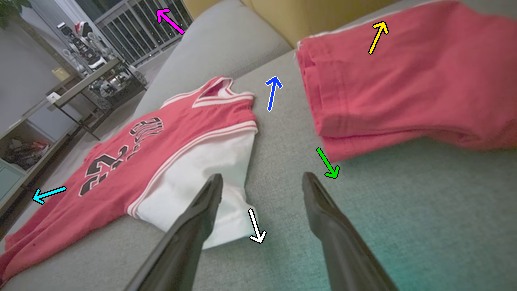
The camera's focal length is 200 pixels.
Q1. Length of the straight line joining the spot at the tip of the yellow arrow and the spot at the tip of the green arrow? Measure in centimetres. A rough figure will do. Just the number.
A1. 16

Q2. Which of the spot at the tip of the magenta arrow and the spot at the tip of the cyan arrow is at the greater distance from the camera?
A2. spot at the tip of the magenta arrow

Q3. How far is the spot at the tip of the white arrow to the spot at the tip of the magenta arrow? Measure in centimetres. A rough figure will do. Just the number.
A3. 353

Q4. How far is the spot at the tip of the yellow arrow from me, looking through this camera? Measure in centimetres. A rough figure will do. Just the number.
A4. 19

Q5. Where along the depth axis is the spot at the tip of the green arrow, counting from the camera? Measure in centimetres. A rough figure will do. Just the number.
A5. 15

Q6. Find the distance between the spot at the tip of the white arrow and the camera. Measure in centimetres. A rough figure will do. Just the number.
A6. 14

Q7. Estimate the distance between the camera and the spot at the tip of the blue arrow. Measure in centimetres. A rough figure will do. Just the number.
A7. 29

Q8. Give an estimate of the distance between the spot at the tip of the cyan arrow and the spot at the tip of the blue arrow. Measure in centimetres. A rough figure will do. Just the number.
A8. 235

